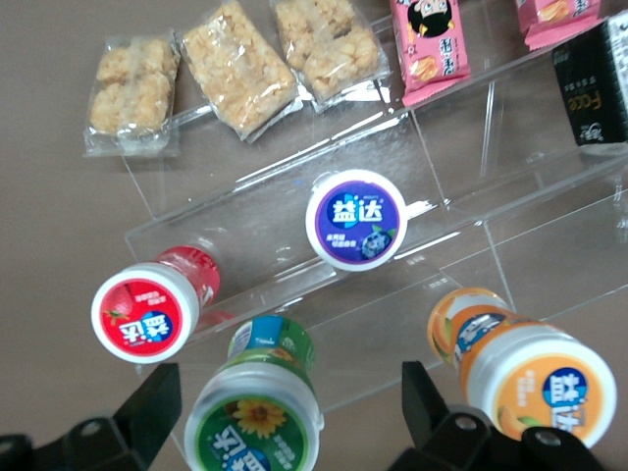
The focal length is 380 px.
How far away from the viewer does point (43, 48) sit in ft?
1.134

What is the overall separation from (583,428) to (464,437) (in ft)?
0.329

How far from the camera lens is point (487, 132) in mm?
362

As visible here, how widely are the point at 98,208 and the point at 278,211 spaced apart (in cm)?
17.5

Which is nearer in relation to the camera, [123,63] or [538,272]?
[123,63]

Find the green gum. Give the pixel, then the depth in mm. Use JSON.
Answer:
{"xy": [258, 410], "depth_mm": 148}

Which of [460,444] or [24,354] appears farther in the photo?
[24,354]

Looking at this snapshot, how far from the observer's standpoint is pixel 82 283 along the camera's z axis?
1.234ft

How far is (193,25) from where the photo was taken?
0.344 m

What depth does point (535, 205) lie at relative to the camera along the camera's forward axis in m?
0.373

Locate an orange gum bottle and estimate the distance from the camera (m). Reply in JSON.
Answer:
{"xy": [525, 377], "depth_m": 0.149}

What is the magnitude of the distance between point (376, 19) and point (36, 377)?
49.2cm

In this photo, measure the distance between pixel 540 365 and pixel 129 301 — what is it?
0.199m

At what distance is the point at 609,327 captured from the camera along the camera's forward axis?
0.392m

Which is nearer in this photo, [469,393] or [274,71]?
[469,393]

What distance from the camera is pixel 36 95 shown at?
351mm

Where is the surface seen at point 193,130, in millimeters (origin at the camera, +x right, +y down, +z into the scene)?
(-118, -101, 357)

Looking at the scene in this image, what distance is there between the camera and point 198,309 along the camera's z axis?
221mm

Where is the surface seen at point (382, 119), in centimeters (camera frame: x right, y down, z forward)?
(6.0, -11.0, 35.6)
